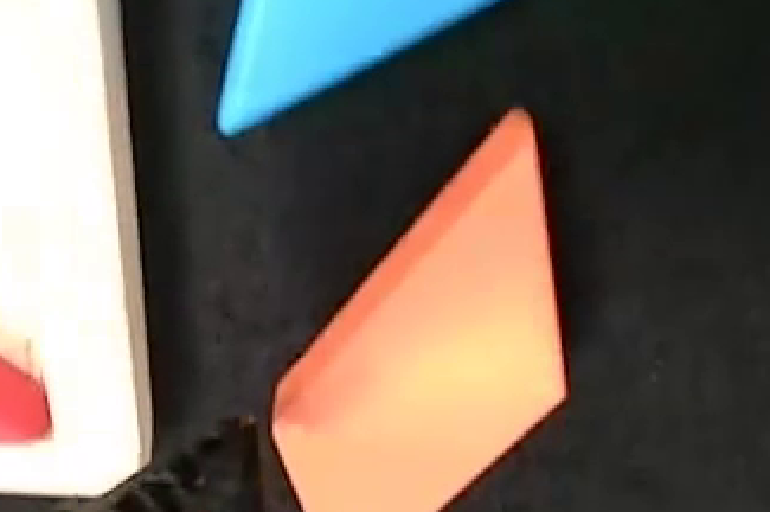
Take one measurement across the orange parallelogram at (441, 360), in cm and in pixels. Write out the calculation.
Real size ~ 2.6 cm
Edges: (358, 290), (526, 432)
Size in pixels = sqrt((526 - 358)**2 + (432 - 290)**2) = 220 px
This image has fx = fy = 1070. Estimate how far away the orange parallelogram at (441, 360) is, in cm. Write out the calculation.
Depth = focal length * real size / size in pixels = 1070 * 2.6 / 220 = 12.6 cm
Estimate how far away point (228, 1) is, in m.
0.101
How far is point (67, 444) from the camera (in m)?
0.134
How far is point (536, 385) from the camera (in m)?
0.121
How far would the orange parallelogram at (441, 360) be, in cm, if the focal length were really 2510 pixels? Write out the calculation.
Depth = focal length * real size / size in pixels = 2510 * 2.6 / 220 = 29.7 cm
